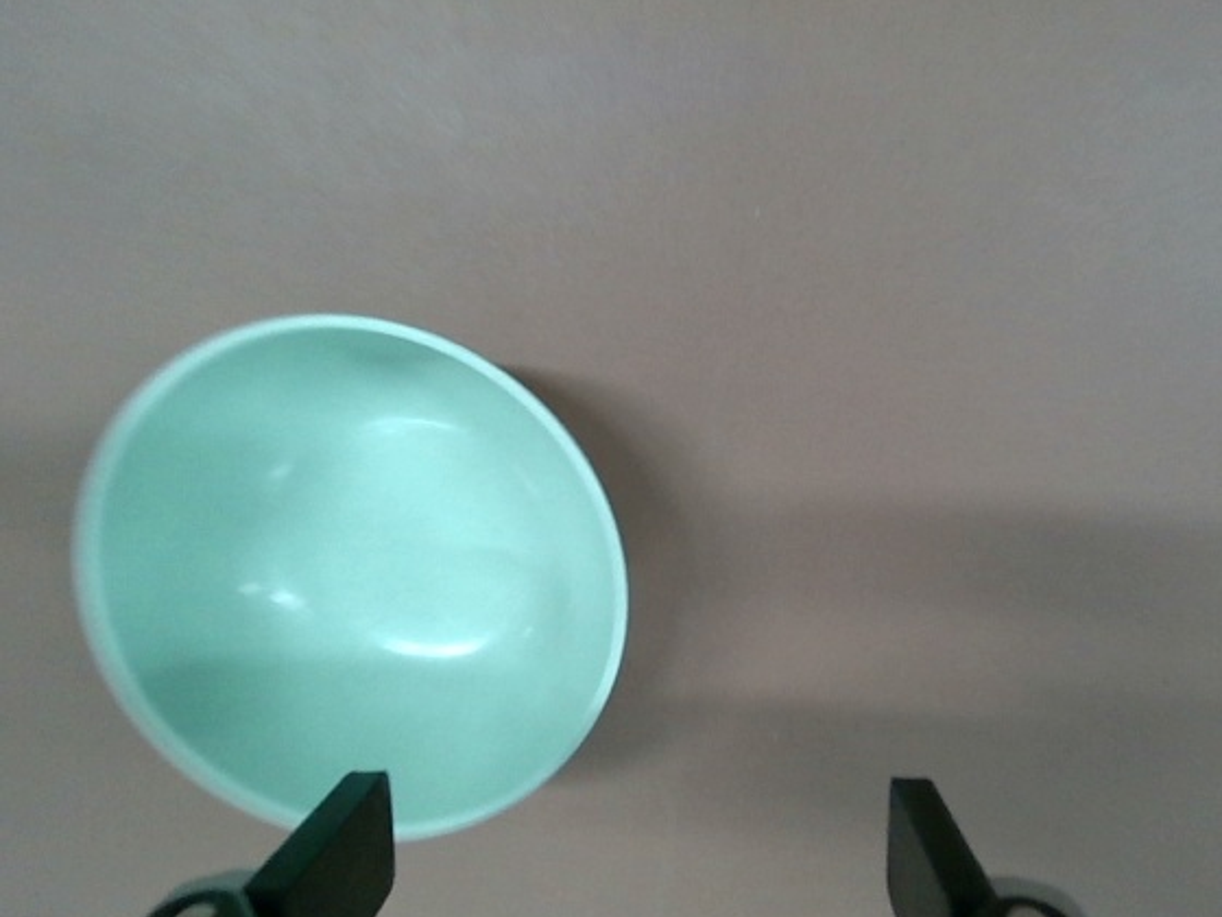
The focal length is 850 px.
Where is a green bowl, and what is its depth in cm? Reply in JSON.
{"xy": [352, 562], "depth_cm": 25.7}
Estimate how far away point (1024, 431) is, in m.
0.25
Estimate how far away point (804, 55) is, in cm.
23.0
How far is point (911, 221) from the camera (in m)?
0.24
